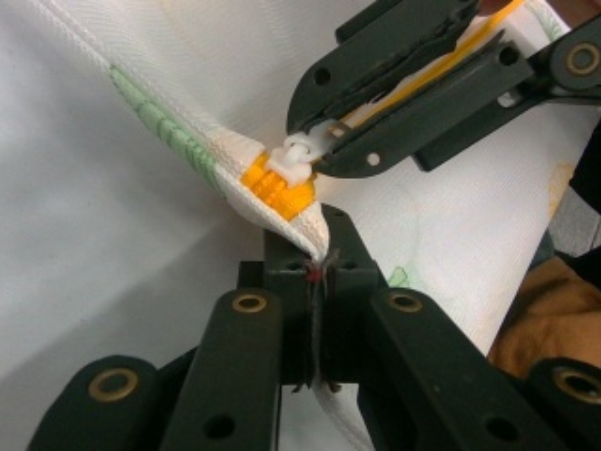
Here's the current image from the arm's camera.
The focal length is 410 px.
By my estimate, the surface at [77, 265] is eleven centimetres from the camera.
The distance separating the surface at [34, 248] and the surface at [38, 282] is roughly one centimetre.
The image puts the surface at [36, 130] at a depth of eleven centimetres.
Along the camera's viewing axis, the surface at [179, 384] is six centimetres out.
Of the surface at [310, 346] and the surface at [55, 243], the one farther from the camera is the surface at [55, 243].
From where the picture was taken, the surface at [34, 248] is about ten centimetres away.
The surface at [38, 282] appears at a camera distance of ten centimetres.
